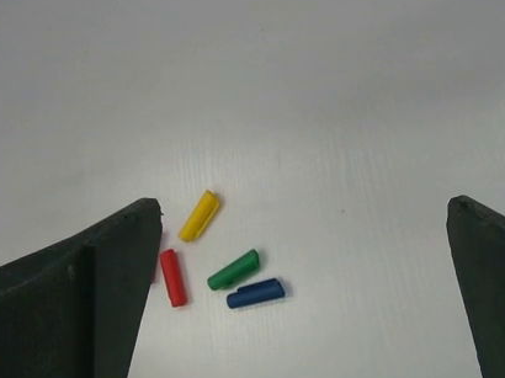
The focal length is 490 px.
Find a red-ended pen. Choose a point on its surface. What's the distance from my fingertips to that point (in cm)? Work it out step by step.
Where the fingertips would meet: pixel (302, 206), depth ~ 15.0 cm
Red-ended pen: pixel (176, 289), depth ~ 35.5 cm
Forward = object depth - fingertip depth = 35.5 - 15.0 = 20.5 cm
Right of the fingertips ~ -9.4 cm
Down from the fingertips ~ 8.3 cm
Total distance = sqrt(forward**2 + right**2 + down**2) = sqrt(20.5**2 + (-9.4)**2 + 8.3**2) = 24.0 cm
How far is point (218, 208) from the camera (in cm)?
36.6
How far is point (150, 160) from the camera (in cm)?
39.8
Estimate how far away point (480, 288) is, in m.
0.12
